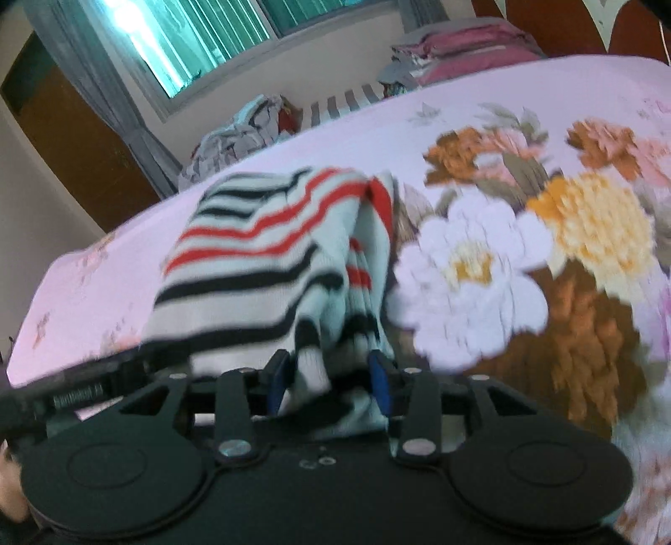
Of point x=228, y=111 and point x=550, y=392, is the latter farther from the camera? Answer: no
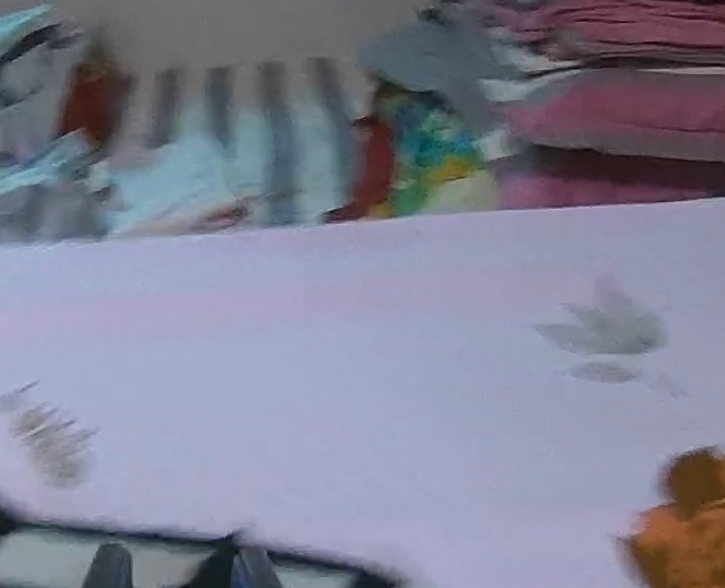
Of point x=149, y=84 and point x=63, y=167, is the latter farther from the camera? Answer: no
